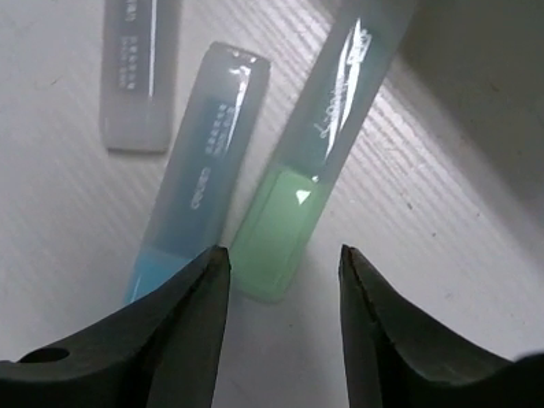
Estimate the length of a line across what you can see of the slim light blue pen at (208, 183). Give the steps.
Actual size ≈ 2.4 cm
Opposite edges: (167, 170), (232, 191)
Size in the image = √((232 − 167)² + (191 − 170)²) = 68 px
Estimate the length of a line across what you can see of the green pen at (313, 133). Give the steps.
Actual size ≈ 2.4 cm
Opposite edges: (288, 122), (349, 150)
Size in the image = √((349 − 288)² + (150 − 122)²) = 67 px
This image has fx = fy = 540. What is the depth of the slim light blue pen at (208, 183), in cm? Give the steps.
Distance from the camera = focal length × actual size ÷ size in the image = 540 × 2.4 ÷ 68 = 19.1 cm
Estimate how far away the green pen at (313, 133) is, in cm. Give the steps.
Distance from the camera = focal length × actual size ÷ size in the image = 540 × 2.4 ÷ 67 = 19.3 cm
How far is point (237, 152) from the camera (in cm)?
18.9
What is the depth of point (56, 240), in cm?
19.0
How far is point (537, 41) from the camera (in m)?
0.19
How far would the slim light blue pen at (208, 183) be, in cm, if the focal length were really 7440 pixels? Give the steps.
Distance from the camera = focal length × actual size ÷ size in the image = 7440 × 2.4 ÷ 68 = 262.6 cm
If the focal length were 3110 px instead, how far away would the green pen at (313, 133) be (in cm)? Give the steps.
Distance from the camera = focal length × actual size ÷ size in the image = 3110 × 2.4 ÷ 67 = 111.4 cm
